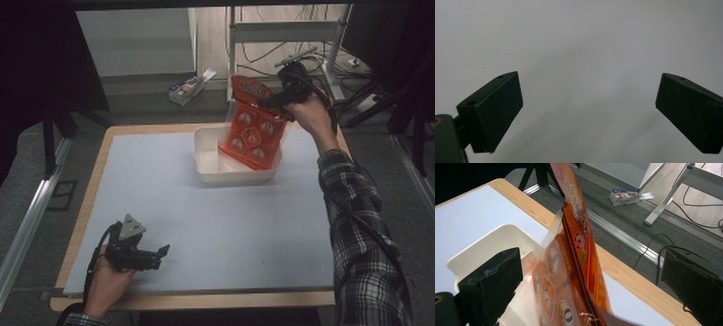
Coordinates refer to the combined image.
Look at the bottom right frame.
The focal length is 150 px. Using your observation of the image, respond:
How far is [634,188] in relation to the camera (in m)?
1.509

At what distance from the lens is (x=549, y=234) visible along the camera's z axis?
0.733 feet

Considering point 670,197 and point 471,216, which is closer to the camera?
point 471,216

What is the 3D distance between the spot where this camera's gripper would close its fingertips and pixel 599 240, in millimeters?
1104

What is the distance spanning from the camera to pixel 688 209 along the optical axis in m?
1.452

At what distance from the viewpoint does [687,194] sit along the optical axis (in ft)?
5.158

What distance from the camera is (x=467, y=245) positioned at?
0.352m

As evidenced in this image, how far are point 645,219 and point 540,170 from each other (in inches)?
41.88

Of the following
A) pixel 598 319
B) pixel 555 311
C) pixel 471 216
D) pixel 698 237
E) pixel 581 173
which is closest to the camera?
pixel 598 319

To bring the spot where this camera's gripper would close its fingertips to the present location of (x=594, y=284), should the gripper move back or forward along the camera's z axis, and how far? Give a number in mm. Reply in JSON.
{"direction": "forward", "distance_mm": 28}

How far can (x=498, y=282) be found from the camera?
0.066 m

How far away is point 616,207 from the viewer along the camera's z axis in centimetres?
142.5

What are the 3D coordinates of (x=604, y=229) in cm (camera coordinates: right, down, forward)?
(22.0, -12.4, 126.5)

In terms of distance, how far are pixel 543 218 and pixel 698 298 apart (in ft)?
1.383

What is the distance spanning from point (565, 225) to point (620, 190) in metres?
1.417

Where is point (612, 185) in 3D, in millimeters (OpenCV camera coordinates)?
(364, -650, 1613)

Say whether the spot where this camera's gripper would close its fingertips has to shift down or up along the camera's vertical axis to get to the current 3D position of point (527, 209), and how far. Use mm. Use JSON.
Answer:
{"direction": "up", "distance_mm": 117}

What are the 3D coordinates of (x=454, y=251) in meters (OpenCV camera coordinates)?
(-0.289, 0.017, 0.340)

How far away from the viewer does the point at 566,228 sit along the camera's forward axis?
0.583 feet

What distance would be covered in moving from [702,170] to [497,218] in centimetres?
143.0

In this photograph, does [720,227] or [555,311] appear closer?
[555,311]

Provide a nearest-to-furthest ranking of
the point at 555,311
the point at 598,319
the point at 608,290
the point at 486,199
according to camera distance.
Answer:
1. the point at 598,319
2. the point at 555,311
3. the point at 608,290
4. the point at 486,199

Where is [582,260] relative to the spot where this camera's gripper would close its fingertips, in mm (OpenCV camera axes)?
(-5, 10, 41)

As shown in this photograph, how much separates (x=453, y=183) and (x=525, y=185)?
576 mm

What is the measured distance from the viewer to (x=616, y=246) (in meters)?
1.180

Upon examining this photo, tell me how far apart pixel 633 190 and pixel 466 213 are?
1474mm

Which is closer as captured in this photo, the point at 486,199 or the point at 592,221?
the point at 486,199
